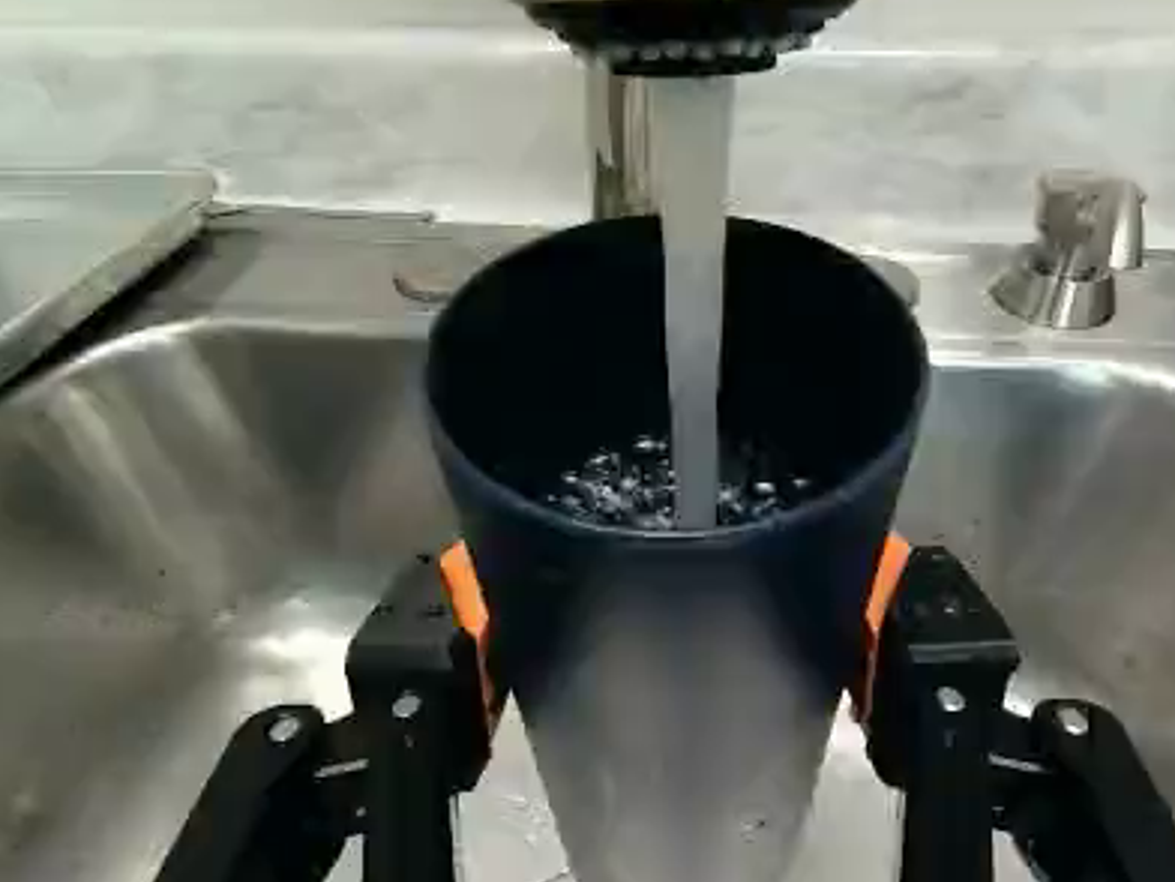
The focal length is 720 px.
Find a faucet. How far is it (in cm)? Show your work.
Pixel: (1059, 280)
Edges: (1044, 325), (1109, 177)
Apparent size = sqrt((1109 - 1044)^2 + (325 - 177)^2) = 162 px
Real size: about 6.7 cm
Depth = focal length * real size / apparent size = 720 * 6.7 / 162 = 29.8 cm
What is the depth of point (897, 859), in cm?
34.7
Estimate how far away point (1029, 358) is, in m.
0.310
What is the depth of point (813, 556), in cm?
8.5
